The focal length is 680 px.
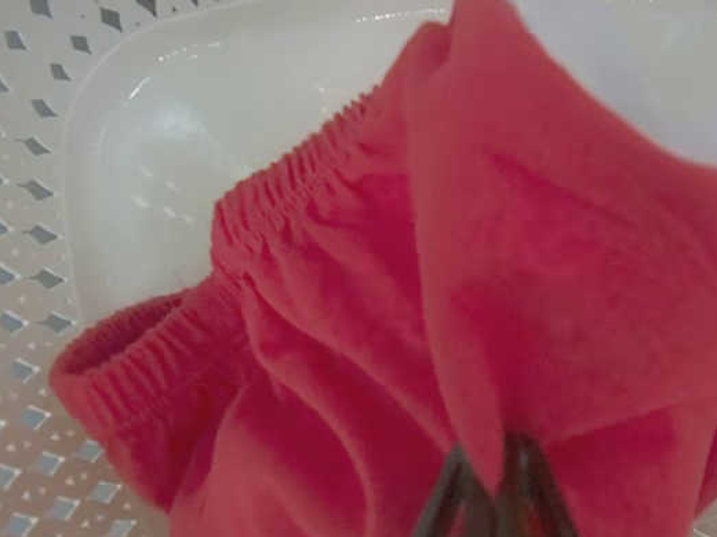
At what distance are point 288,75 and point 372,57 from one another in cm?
2.5

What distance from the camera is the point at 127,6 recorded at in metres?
0.216

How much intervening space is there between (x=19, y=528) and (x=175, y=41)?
0.450 ft

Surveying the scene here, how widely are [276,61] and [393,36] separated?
3.5 cm

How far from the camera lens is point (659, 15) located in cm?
20.1

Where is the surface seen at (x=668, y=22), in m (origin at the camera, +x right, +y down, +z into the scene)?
(0.091, -0.074, 0.199)

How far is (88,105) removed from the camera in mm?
215

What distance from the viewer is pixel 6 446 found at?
7.80 inches

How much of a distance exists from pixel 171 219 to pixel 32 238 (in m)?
0.037

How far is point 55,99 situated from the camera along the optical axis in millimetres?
215

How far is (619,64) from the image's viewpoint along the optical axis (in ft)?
0.654

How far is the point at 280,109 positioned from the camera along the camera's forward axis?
214 millimetres

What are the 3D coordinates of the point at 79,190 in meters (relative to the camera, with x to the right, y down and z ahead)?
(-0.075, -0.020, 0.213)

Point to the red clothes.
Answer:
[546,269]

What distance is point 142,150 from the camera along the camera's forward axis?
21.4cm
